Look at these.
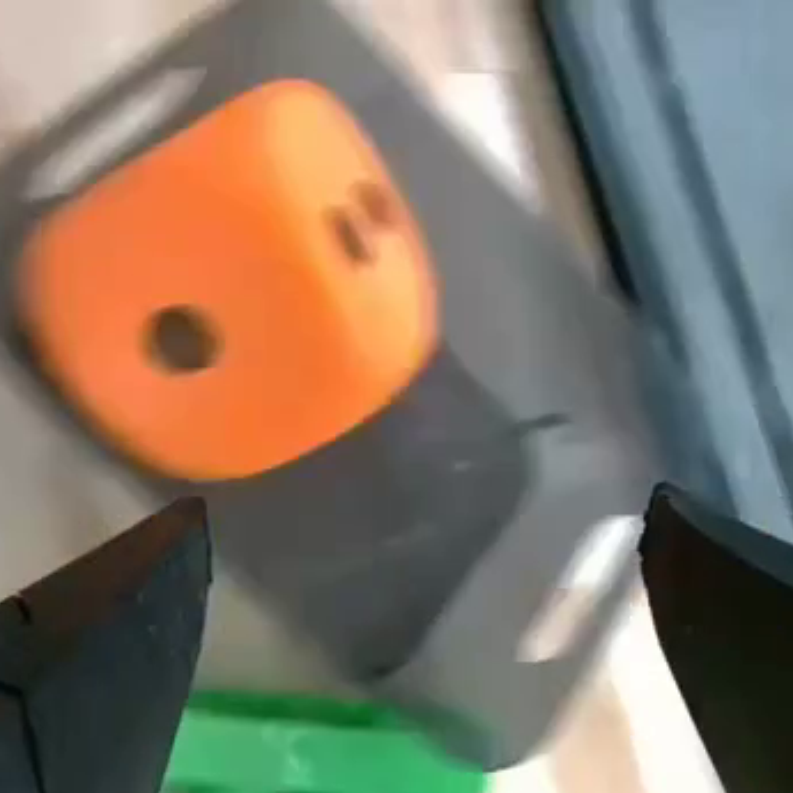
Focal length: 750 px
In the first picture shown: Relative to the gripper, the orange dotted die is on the left.
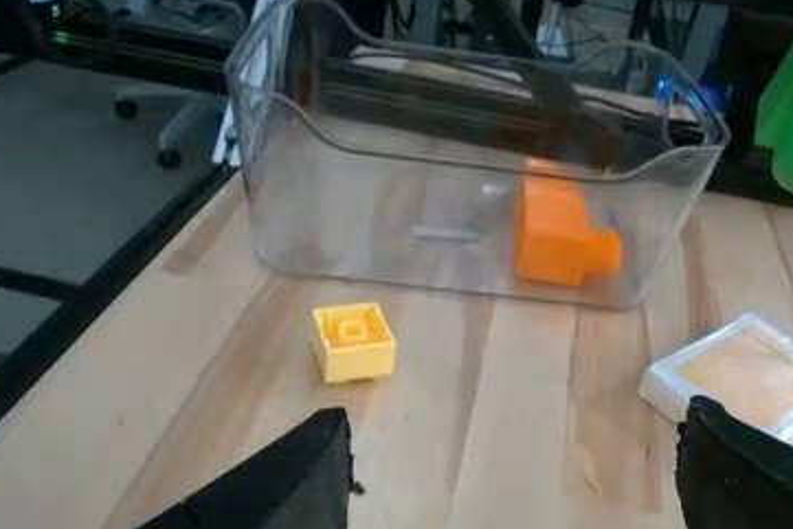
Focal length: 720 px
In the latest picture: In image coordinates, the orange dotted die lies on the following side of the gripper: right.
